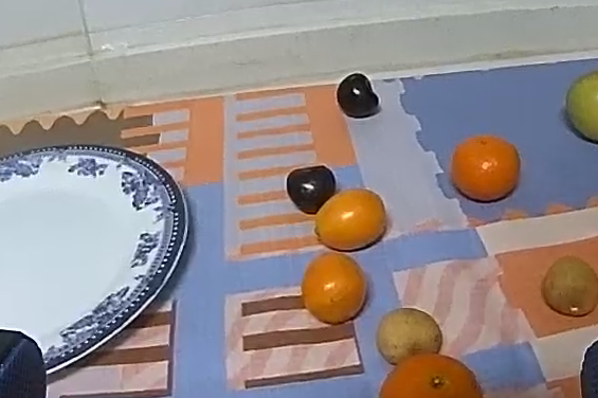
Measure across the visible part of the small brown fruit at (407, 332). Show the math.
Actual size ~ 2.8 cm
Edges: (375, 342), (438, 324)
Size in the image = sqrt((438 - 375)**2 + (342 - 324)**2) = 66 px
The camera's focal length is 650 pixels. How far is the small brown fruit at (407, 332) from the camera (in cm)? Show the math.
Depth = focal length * actual size / size in the image = 650 * 2.8 / 66 = 27.6 cm
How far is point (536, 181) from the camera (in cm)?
38.1
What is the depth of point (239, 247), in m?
0.353
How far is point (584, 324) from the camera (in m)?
0.281
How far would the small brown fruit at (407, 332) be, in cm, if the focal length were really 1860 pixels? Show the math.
Depth = focal length * actual size / size in the image = 1860 * 2.8 / 66 = 78.9 cm
